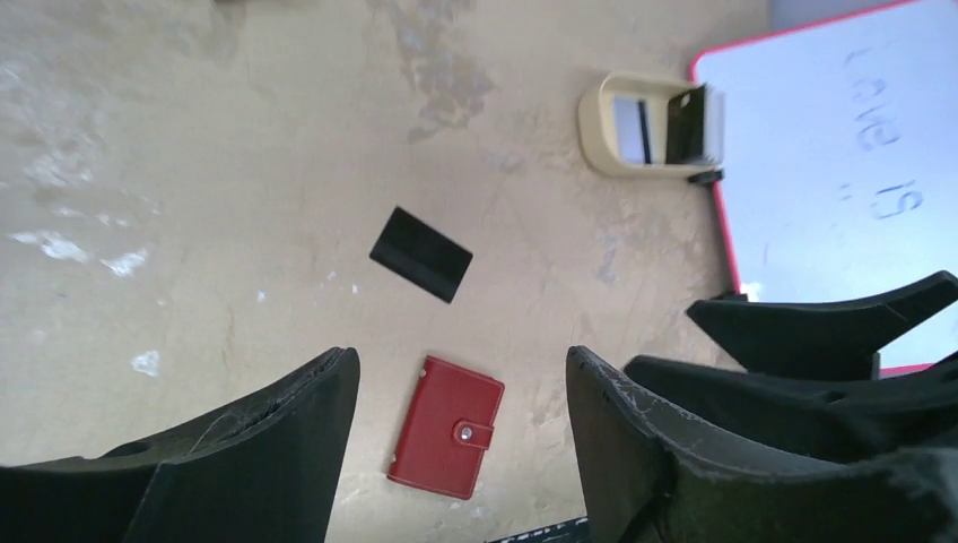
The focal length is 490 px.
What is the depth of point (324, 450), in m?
0.117
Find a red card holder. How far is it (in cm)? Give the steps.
Location: (453, 406)
Edge pixels: (428, 490), (467, 370)
Span in the image = √((467 - 428)² + (490 - 370)²) = 126 px
True span ≈ 10.2 cm
Depth = focal length · true span / span in the image = 490 · 10.2 / 126 = 39.7 cm
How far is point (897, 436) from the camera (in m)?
0.150
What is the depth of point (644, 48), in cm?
58.3
